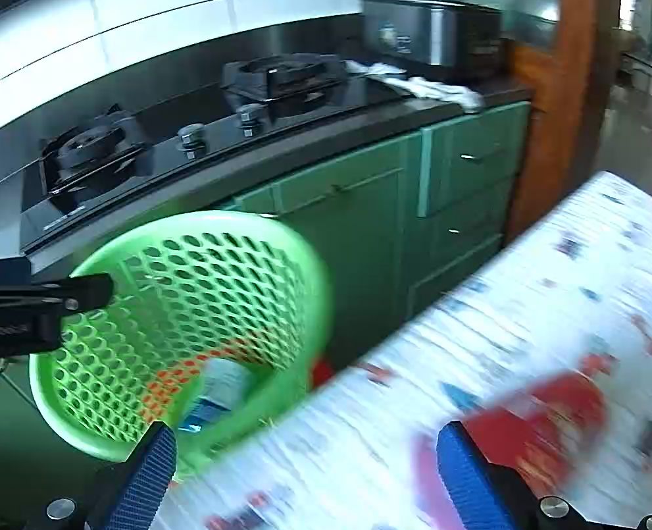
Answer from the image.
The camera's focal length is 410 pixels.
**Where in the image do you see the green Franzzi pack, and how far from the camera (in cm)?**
not visible

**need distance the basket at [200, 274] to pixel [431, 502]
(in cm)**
34.3 cm

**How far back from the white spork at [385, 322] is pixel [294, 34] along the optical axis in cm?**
no white spork in view

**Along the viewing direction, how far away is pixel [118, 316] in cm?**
40.4 cm

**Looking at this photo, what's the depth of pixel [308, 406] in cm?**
25.5 cm

